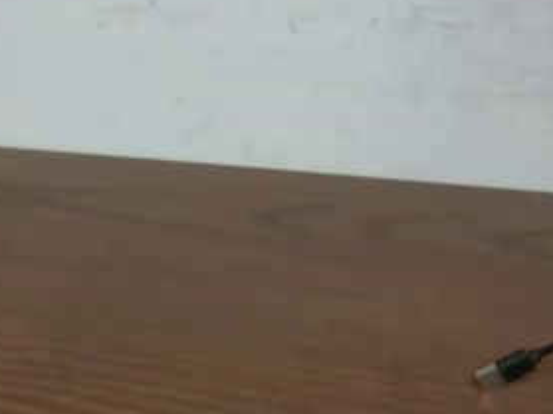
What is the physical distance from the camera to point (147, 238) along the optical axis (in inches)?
19.41

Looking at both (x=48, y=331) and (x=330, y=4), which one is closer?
(x=48, y=331)

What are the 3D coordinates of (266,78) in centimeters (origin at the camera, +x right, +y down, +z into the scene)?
(-1.0, -11.4, 59.1)

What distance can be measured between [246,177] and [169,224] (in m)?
0.11

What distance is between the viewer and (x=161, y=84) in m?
0.60

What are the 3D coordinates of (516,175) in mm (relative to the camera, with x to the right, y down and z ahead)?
(220, -28, 615)

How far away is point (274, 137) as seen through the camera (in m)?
0.61

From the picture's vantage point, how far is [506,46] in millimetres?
569

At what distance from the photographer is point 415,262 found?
0.49 m

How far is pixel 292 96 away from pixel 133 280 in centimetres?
24.4

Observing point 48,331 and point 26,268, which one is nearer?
point 48,331

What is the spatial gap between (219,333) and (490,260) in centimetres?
22.6

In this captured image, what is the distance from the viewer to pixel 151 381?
35.0 cm

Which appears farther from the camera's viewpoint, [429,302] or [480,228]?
[480,228]

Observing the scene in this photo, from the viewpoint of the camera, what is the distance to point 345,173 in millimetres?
625

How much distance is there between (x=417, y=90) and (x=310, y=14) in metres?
0.12

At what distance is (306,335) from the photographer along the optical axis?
39.9 centimetres
